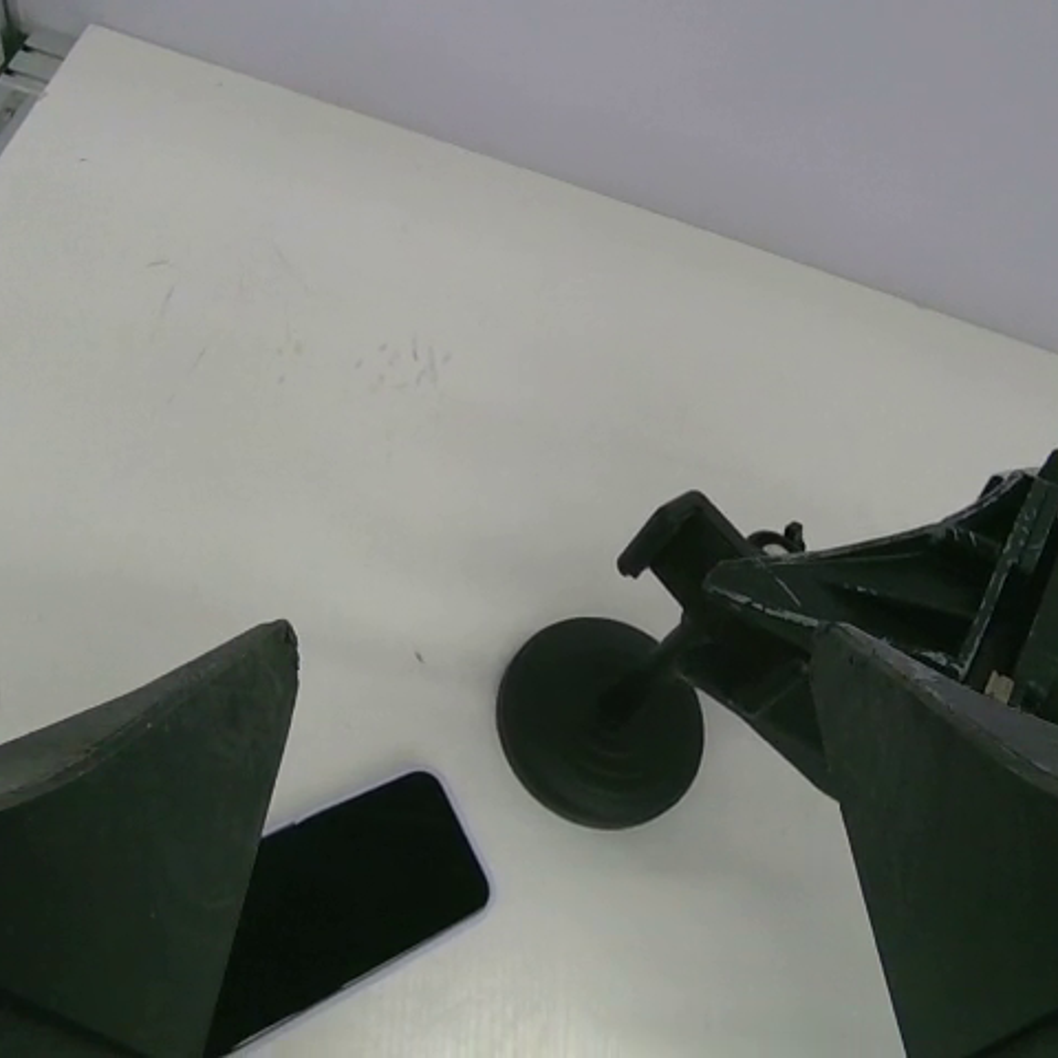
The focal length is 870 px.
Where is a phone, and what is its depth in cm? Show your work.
Pixel: (355, 900)
Edge pixels: (274, 831), (356, 980)
Size in pixels = √((356 − 274)² + (980 − 831)²) = 170 px
Actual size ≈ 7.0 cm
Depth = focal length × actual size / size in pixels = 870 × 7.0 / 170 = 35.8 cm
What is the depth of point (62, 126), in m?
0.534
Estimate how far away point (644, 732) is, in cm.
43.4
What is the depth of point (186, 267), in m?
0.510
